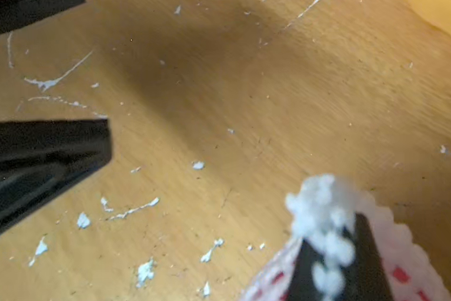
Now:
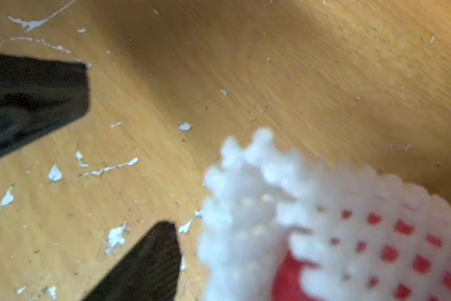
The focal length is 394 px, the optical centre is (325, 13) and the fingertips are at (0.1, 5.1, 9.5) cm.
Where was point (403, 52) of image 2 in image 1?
[386, 79]
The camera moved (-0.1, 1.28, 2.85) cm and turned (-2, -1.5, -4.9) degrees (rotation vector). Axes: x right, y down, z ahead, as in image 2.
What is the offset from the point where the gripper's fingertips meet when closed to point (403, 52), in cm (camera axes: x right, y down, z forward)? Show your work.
Match in image 1: (386, 79)
Lens distortion: small, but non-square pixels can throw off triangulation
Depth by eye ≈ 20.4 cm
Right of the camera = (x - centre x) · depth / focal length = (403 - 325) · 20.4 / 394 = 4.0 cm
Down from the camera = (y - centre y) · depth / focal length = (52 - 13) · 20.4 / 394 = 2.0 cm
Offset = (right, down, depth) - fingertips = (4.0, 2.0, 20.4) - (0.1, 5.1, 9.5) = (3.9, -3.1, 10.9) cm
Would closing now pinch that exact spot? no
